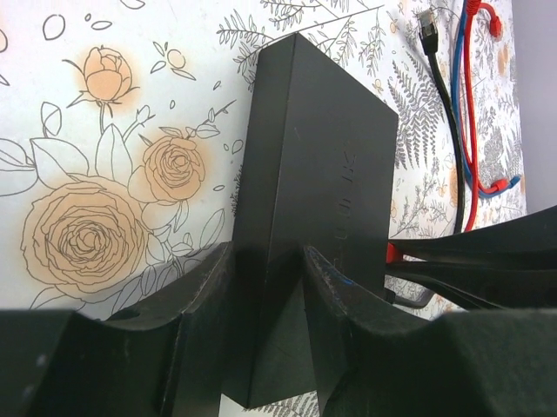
Prompt: To set a cup down as far from the plug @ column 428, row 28 as possible, which side of the image should it go on, right or left?
Response: left

Prompt: If this photo were printed on thin paper, held up to a light and viewed from the back, on which side would the plug be: right or left?
Response: left

